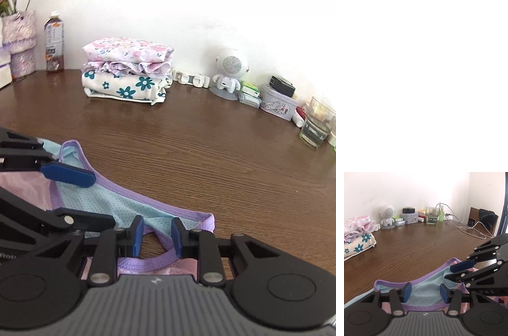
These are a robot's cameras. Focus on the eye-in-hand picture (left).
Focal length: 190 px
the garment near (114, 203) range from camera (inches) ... 7.1
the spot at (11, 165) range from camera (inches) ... 4.8
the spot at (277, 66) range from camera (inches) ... 17.2
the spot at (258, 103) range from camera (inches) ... 17.8
